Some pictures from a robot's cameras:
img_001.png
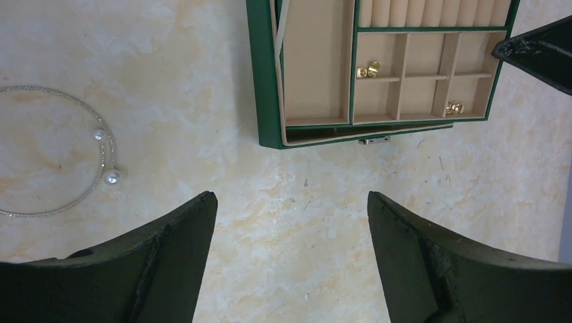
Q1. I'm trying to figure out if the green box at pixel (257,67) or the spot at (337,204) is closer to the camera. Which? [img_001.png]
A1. The green box at pixel (257,67)

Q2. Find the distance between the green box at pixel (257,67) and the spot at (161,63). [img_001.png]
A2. About 9.0 centimeters

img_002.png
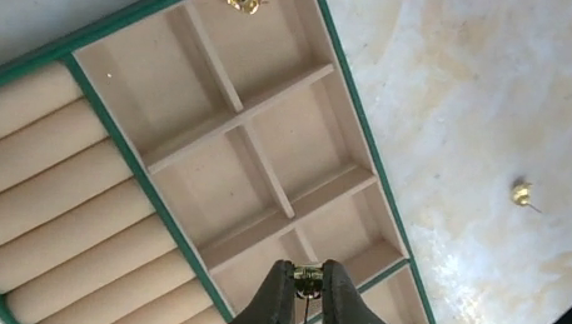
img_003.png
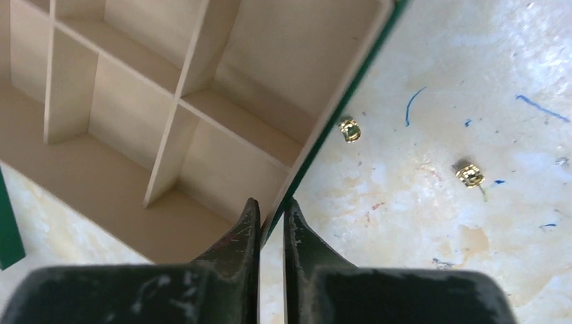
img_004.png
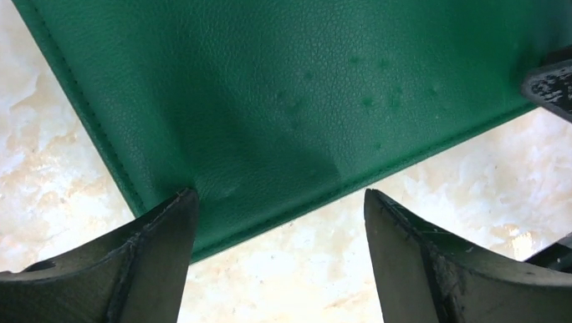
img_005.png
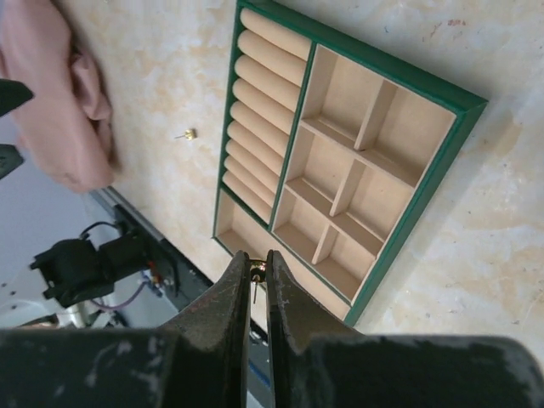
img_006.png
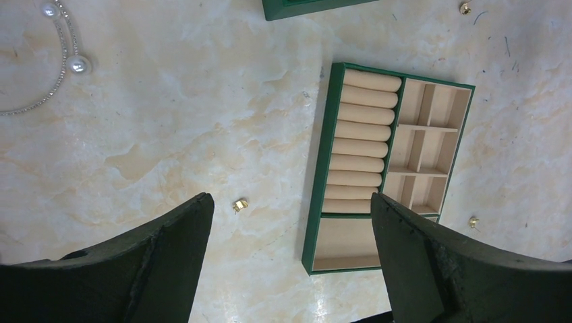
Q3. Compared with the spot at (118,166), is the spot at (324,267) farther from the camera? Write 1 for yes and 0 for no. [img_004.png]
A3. 1

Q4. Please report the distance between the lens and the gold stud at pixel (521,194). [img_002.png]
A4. About 29.3 centimeters

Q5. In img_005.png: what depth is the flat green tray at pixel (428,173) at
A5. About 17.5 centimeters

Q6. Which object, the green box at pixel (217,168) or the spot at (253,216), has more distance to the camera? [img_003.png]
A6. The green box at pixel (217,168)

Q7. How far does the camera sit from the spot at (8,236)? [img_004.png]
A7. About 22.2 centimeters

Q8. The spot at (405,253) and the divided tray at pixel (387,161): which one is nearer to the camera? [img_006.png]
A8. The spot at (405,253)

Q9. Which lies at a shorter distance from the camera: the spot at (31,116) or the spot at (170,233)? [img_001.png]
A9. The spot at (170,233)

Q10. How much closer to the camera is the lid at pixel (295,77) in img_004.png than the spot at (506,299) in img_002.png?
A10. 17.7 centimeters

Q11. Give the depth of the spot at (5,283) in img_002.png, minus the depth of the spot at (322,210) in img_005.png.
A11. -5.2 centimeters

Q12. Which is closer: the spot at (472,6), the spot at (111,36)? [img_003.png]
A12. The spot at (472,6)

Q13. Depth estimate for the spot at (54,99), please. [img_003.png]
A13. About 17.8 centimeters

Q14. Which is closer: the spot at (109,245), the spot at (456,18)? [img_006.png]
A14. The spot at (109,245)

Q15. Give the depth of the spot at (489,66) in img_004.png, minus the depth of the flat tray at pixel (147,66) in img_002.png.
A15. -4.0 centimeters

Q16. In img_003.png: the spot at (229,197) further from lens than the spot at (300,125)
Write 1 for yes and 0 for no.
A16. 1

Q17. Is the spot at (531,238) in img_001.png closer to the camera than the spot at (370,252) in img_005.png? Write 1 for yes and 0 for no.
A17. 0

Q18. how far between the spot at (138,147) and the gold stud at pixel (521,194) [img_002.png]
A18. About 20.6 centimeters

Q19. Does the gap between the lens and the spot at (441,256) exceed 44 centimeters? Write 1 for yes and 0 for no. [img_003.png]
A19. 0

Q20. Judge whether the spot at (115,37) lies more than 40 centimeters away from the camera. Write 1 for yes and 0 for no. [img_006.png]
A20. 0

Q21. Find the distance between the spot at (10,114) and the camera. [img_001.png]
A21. About 23.2 centimeters

